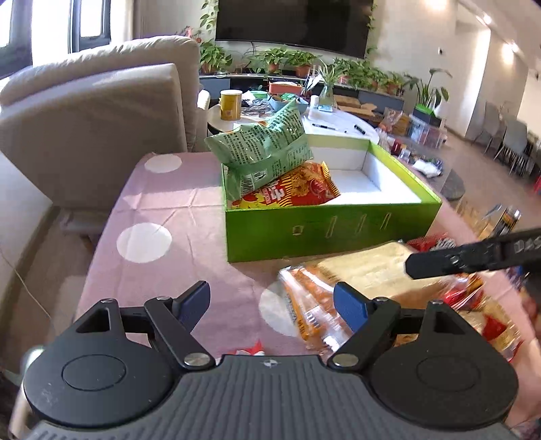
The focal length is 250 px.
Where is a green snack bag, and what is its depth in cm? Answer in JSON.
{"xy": [258, 152], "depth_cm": 27.7}
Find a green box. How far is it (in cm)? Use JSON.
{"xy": [402, 206], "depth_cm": 26.3}
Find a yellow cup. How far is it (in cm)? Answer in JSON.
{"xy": [230, 103], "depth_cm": 89.9}
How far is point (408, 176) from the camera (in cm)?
34.5
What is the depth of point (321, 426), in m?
0.038
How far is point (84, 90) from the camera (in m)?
0.348
